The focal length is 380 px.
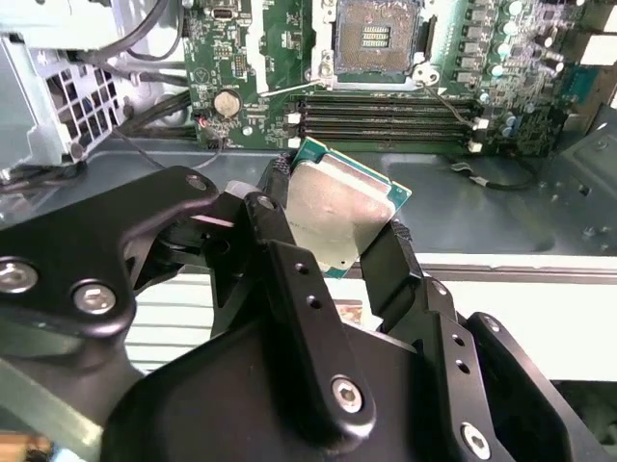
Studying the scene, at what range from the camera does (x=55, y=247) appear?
0.220ft

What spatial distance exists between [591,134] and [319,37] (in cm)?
20.3

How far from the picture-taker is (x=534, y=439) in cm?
8.7

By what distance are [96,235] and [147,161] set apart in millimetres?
262

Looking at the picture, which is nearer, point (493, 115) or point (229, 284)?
point (229, 284)

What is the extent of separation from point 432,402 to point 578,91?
0.309 m

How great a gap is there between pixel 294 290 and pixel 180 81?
0.284 meters

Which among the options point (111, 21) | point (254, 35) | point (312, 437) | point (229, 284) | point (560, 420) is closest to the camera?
point (312, 437)

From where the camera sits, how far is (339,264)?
16.6 cm

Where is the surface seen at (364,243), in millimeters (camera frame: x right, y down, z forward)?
(24, 6, 158)

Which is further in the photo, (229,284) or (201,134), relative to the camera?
(201,134)

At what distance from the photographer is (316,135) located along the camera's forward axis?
31.6 centimetres

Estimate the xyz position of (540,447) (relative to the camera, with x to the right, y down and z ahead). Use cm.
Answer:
(5.2, 4.9, 8.5)

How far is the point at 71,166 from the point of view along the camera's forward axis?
0.284 meters

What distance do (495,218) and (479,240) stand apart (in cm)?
3.2

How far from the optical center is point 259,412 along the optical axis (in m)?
0.062

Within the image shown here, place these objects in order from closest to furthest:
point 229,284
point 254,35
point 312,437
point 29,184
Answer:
point 312,437 < point 229,284 < point 29,184 < point 254,35

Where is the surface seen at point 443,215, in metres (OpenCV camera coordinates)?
(0.094, -0.009, 0.261)

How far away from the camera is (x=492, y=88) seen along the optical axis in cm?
29.5

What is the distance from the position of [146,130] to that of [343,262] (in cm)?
25.3

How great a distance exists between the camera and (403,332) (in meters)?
0.112

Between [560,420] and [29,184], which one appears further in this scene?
[29,184]

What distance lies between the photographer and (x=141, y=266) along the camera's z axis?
9.4 cm
